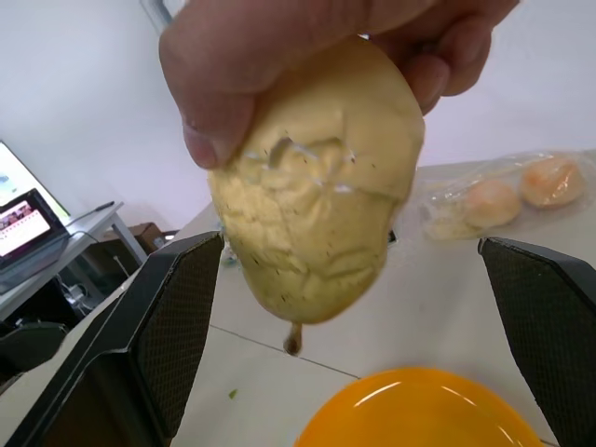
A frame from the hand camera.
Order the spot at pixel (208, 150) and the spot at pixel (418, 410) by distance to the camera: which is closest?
spot at pixel (208, 150)

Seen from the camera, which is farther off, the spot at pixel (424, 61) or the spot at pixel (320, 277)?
spot at pixel (424, 61)

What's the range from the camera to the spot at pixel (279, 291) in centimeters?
9

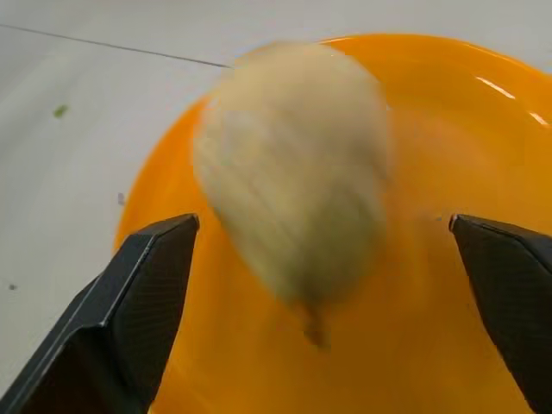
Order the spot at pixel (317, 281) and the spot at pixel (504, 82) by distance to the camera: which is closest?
spot at pixel (317, 281)

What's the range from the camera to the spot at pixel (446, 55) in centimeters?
16

